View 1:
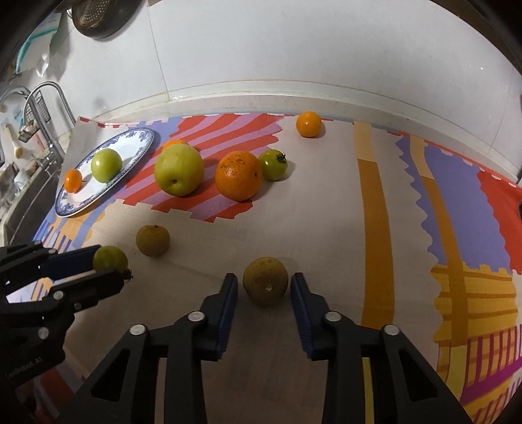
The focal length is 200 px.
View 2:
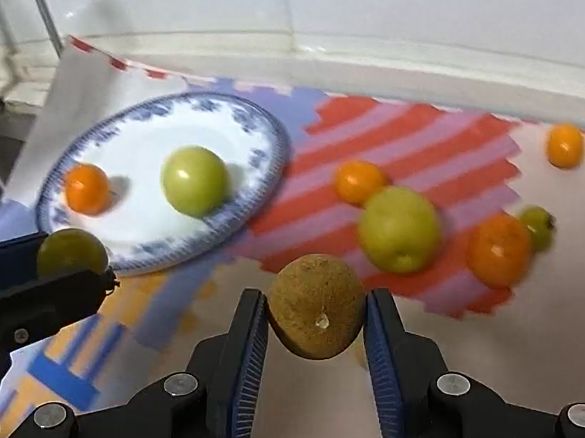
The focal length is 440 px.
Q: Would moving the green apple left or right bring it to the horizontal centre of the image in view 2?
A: left
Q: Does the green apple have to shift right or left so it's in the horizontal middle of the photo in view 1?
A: right
